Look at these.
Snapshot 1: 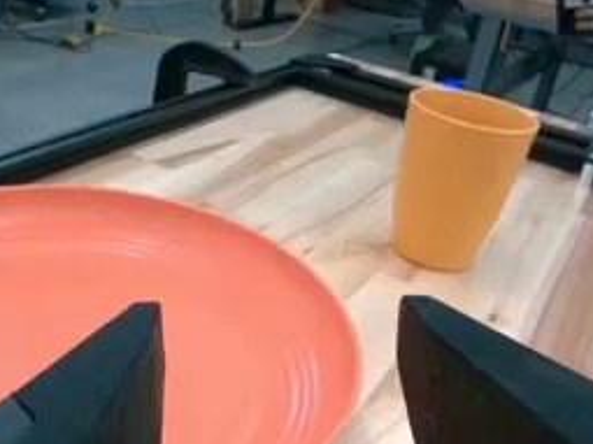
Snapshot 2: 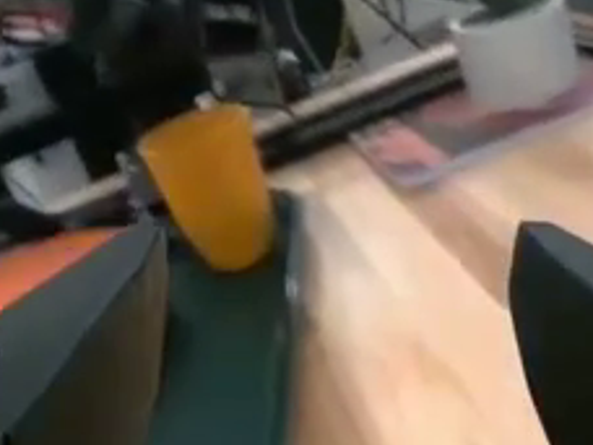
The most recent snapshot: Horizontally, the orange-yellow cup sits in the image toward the left.
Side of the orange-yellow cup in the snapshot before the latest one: right.
